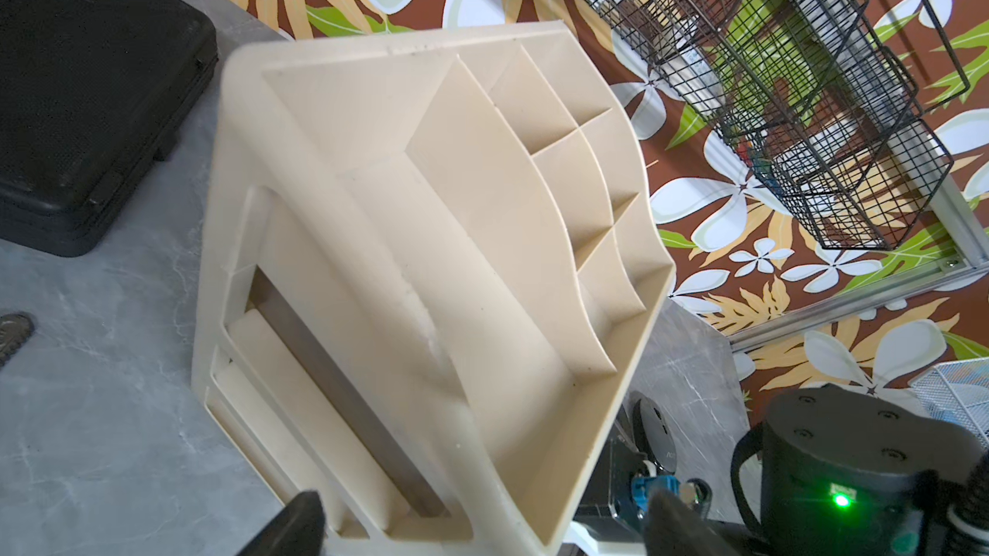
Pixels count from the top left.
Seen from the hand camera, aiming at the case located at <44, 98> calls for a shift up.
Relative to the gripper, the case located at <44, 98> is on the left.
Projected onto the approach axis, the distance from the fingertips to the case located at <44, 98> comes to 8.8 inches.
